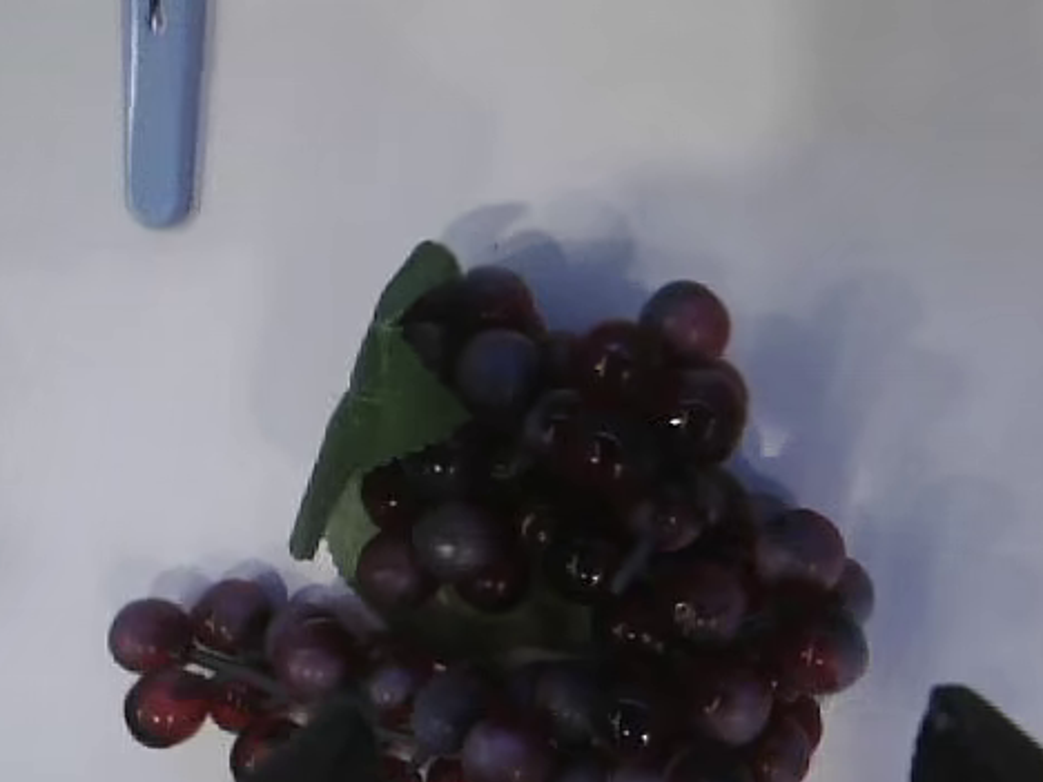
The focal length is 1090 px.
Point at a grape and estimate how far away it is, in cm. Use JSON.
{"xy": [148, 636], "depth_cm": 26.1}
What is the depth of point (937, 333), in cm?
26.1
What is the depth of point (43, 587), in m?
0.284
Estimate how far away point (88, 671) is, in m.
0.284
